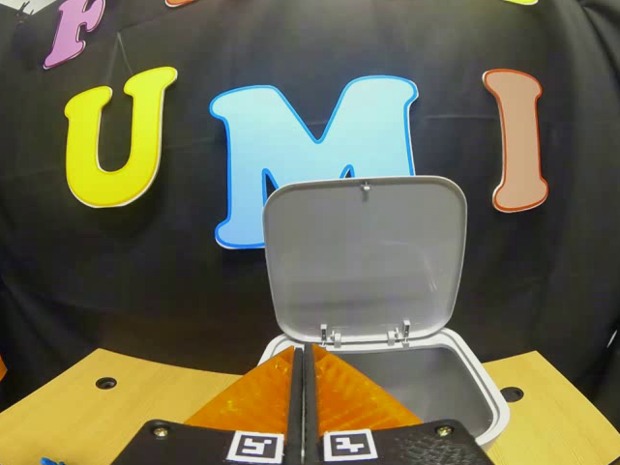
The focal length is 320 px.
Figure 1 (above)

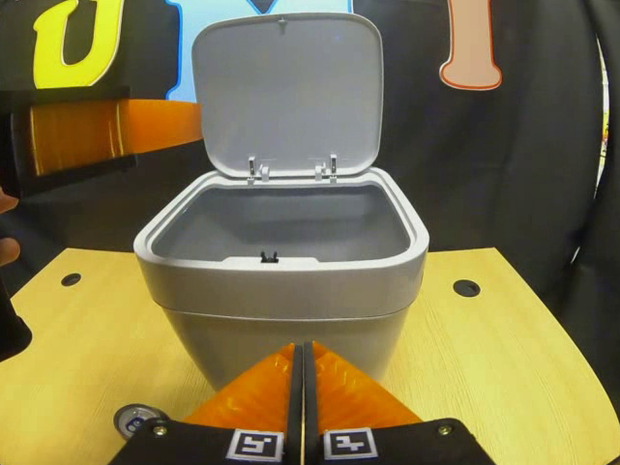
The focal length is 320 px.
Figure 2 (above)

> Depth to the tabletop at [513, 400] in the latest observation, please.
Approximately 31.6 cm
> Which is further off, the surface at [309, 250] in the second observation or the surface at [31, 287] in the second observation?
The surface at [31, 287] in the second observation
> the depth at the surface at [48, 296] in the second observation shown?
Approximately 53.7 cm
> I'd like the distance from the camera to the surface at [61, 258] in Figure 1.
Approximately 60.4 cm
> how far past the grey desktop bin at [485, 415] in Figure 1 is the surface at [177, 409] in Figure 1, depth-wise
Approximately 32.8 cm
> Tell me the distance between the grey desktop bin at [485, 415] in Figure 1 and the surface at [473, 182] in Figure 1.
Approximately 41.4 cm
